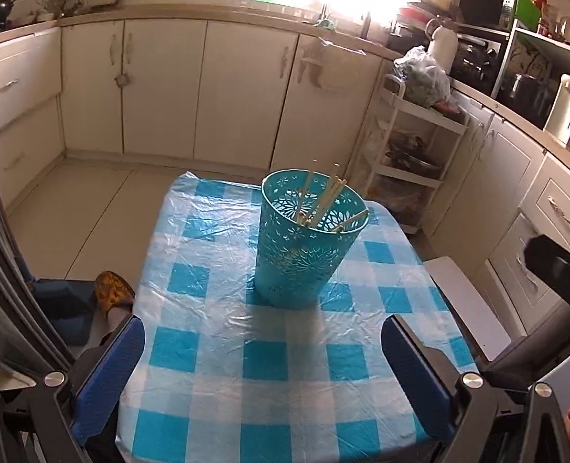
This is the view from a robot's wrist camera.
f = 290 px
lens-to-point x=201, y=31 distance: 94 cm
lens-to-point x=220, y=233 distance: 48 cm
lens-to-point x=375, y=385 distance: 33 cm
